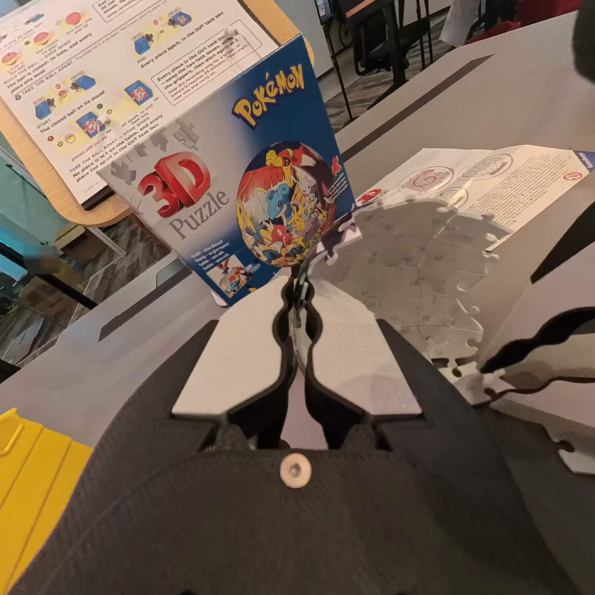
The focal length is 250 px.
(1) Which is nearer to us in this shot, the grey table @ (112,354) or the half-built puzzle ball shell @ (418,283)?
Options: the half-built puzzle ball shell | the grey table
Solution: the half-built puzzle ball shell
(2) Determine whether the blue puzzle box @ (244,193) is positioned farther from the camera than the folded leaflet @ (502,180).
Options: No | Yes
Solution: No
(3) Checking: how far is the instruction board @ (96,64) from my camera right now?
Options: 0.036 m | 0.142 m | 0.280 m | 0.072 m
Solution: 0.280 m
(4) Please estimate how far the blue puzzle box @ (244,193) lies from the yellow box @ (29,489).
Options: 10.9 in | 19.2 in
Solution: 10.9 in
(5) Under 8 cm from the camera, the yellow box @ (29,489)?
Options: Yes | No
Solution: No
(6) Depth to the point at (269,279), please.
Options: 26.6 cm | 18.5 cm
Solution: 26.6 cm
